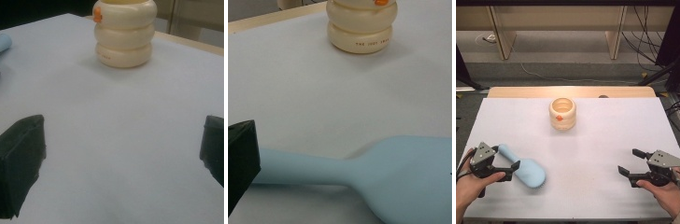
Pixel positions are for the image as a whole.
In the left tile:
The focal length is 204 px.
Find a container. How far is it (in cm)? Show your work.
Position in the image: (123, 35)
Endpoints: (94, 33), (153, 33)
Apparent span = 153 - 94 = 59 px
Real span: about 9.7 cm
Distance from the camera = focal length * real span / apparent span = 204 * 9.7 / 59 = 33.5 cm
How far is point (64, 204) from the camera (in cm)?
17.1
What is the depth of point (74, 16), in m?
0.61
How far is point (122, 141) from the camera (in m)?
0.23
